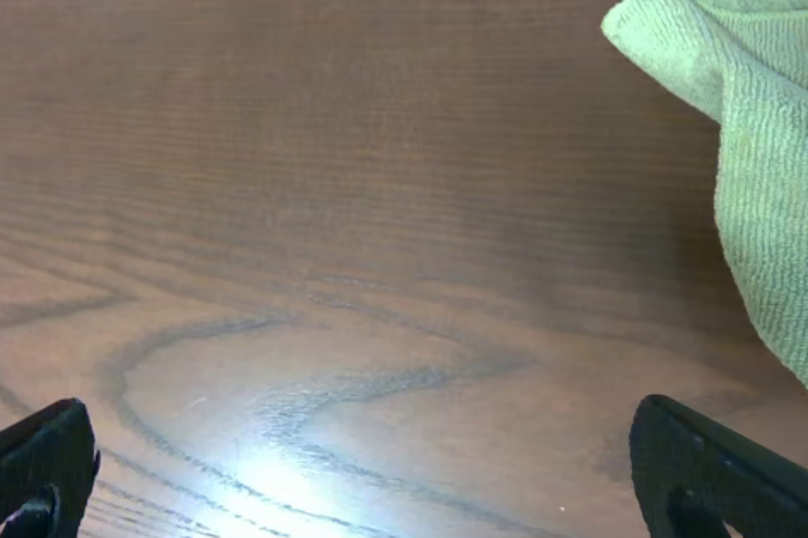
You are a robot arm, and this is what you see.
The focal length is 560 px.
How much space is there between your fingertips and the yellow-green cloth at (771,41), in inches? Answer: 9.2 inches
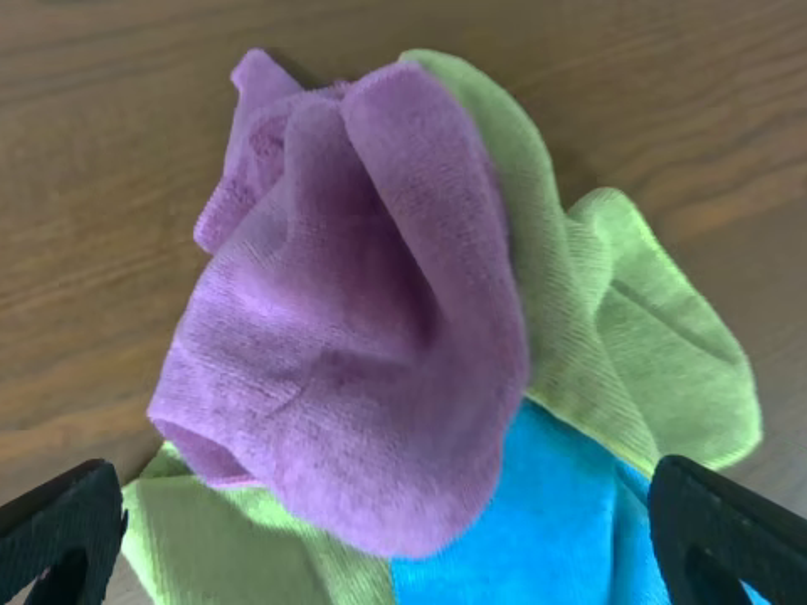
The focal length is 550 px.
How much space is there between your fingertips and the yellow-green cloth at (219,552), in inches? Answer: 6.7 inches
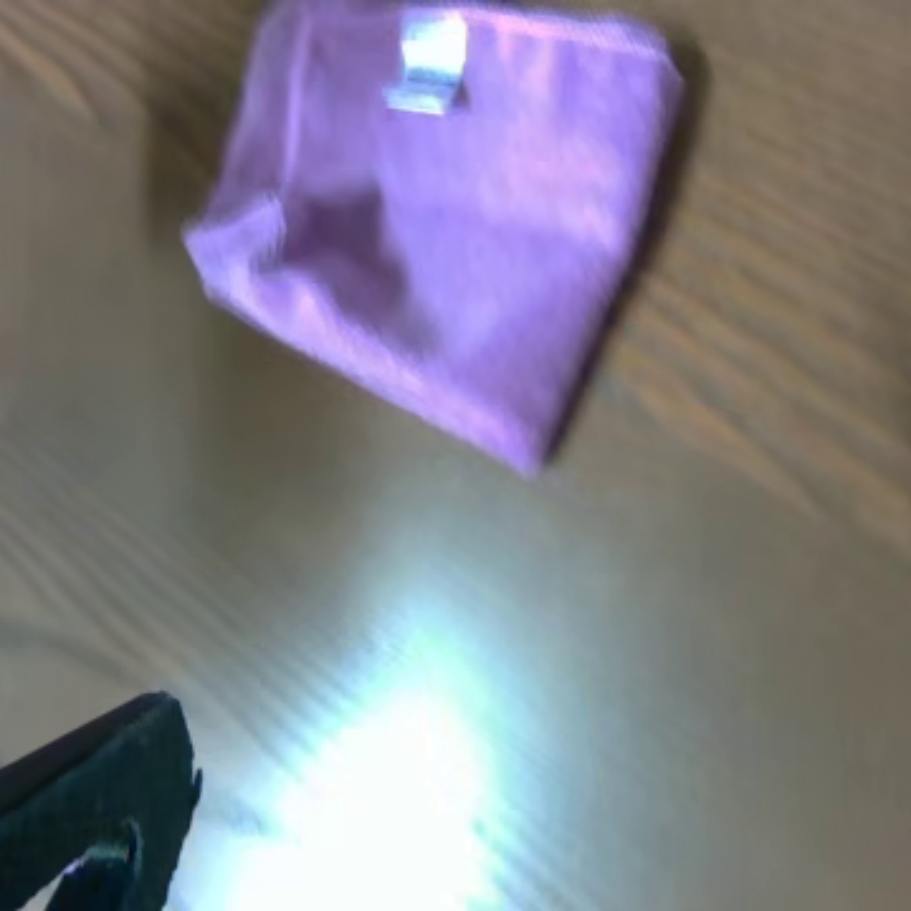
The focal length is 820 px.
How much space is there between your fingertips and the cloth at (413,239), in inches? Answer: 9.1 inches
